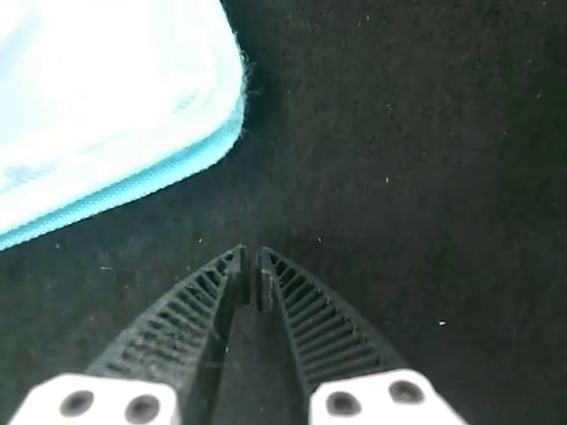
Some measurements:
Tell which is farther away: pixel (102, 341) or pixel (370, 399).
Pixel (102, 341)
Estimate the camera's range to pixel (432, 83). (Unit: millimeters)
148 mm
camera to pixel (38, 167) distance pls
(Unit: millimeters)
150 mm
